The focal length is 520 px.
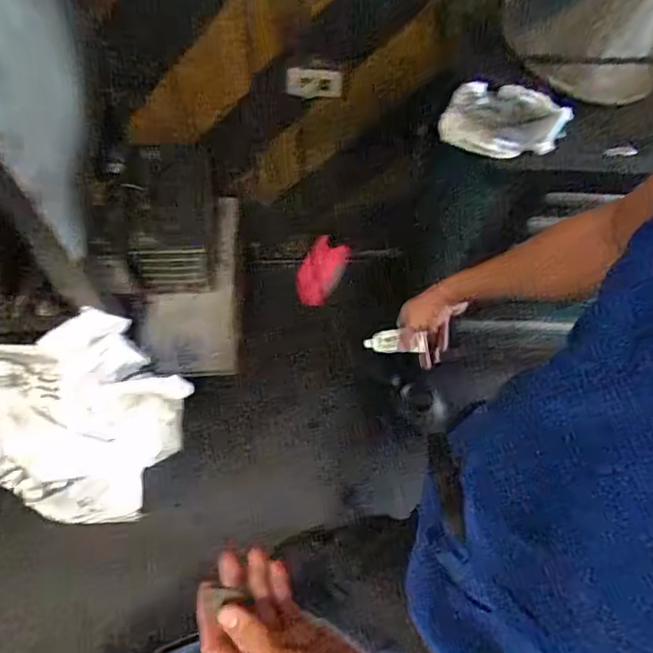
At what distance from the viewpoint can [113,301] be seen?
1173mm

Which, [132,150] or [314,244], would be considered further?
[314,244]

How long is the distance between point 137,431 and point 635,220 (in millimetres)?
935

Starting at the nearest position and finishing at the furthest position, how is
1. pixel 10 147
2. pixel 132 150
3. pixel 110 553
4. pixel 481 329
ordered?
pixel 10 147 < pixel 132 150 < pixel 481 329 < pixel 110 553

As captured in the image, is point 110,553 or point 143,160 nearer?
point 143,160

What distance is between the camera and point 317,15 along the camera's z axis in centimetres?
101.5

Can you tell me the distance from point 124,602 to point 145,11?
4.802 feet

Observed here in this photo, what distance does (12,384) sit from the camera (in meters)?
1.024

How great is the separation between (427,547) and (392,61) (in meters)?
1.078

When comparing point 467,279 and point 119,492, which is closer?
point 467,279

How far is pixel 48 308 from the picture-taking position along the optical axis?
1215mm

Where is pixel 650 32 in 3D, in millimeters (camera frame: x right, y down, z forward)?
(531, -481, 845)

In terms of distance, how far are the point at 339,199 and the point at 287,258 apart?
9.98 inches

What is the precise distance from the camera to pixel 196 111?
1.151 meters

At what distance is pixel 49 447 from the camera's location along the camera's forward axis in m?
1.067

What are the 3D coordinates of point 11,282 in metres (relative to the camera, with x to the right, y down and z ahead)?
(-0.683, -0.096, 1.117)

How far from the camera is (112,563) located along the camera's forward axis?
1.482 metres

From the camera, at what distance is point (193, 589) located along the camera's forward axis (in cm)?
152.0

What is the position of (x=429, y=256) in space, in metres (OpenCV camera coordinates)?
(0.352, -0.239, 1.764)

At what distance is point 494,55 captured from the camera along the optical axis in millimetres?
1233

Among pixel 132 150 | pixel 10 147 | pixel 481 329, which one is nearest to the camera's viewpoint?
pixel 10 147

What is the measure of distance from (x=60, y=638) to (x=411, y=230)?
158.3 centimetres

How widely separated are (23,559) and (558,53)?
169.0cm
